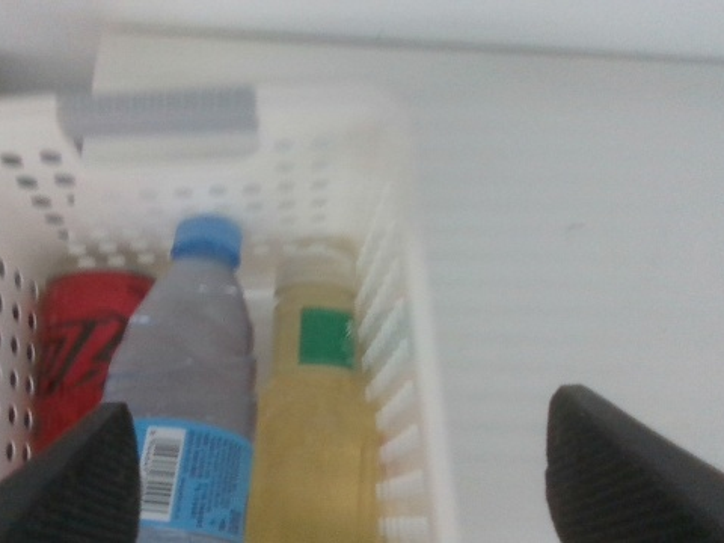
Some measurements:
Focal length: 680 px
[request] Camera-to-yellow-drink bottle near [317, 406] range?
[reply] 11.5 in
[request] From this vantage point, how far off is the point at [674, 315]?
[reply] 15.0 in
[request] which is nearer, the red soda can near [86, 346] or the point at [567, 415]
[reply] The point at [567, 415]
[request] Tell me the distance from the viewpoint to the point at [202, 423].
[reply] 9.6 in
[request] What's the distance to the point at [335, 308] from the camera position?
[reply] 12.5 in
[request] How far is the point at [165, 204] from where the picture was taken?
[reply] 11.6 in
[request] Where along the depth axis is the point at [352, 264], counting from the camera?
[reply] 13.1 in
